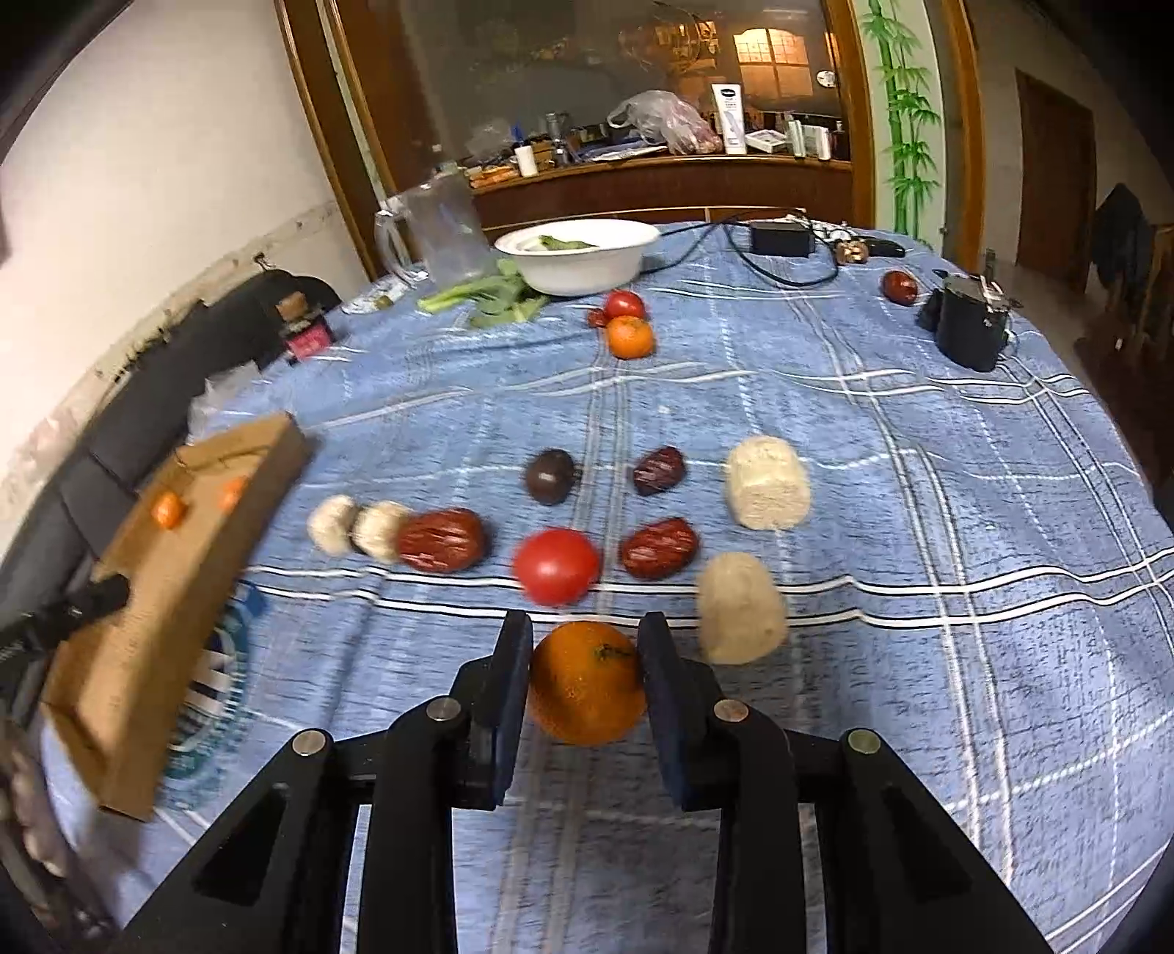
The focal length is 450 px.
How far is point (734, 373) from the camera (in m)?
0.253
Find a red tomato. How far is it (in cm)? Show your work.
Position in the image: (556, 564)
Endpoints: (523, 586), (592, 545)
Apparent size = sqrt((592 - 523)^2 + (586 - 545)^2) = 80 px
Real size ≈ 3.0 cm
Depth = focal length * real size / apparent size = 450 * 3.0 / 80 = 16.9 cm
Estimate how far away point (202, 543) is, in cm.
25.9
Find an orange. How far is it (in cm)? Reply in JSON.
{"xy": [585, 671], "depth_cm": 10.6}
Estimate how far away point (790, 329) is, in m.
0.282
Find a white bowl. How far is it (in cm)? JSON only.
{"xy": [569, 273], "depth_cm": 35.0}
